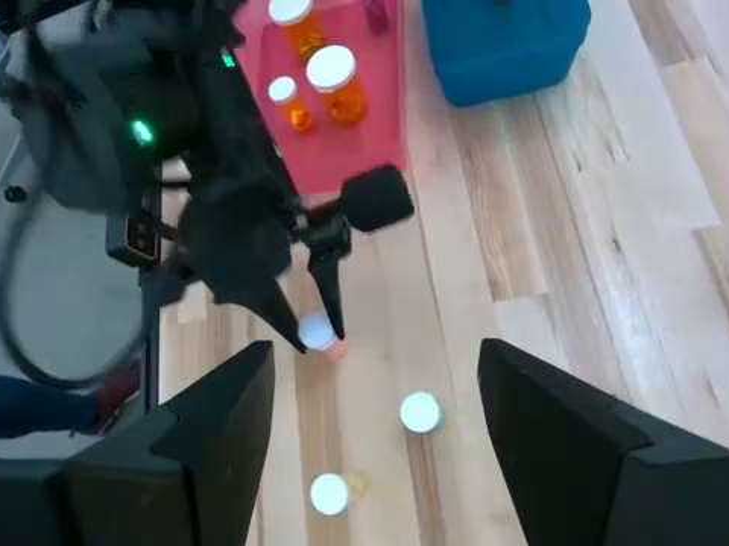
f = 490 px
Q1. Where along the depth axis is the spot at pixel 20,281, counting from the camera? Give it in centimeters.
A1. Estimated at 166.5 centimeters.

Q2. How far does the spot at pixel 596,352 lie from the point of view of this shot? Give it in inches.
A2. I'd estimate 15.1 inches.

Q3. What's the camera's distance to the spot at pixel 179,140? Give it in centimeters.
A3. It's 24.3 centimeters away.

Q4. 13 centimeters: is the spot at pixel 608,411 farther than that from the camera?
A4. Nope

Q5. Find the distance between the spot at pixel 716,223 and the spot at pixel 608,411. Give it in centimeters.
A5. Estimated: 39.9 centimeters.

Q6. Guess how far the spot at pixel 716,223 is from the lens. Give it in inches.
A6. Around 15.5 inches.

